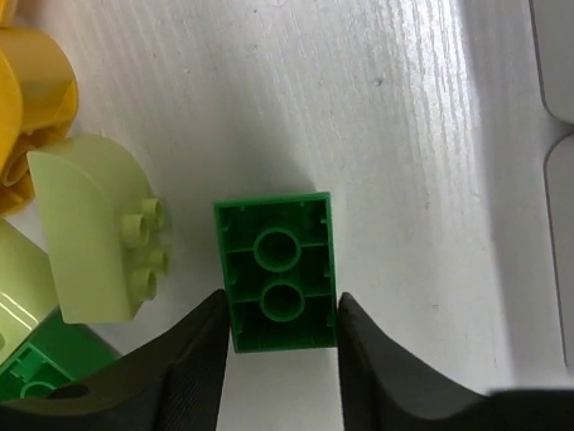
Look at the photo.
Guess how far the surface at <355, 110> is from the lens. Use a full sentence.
The surface at <355, 110> sits 14.7 centimeters from the camera.
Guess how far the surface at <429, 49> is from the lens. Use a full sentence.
The surface at <429, 49> sits 14.2 centimeters from the camera.
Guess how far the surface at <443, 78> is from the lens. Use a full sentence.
The surface at <443, 78> sits 14.4 centimeters from the camera.
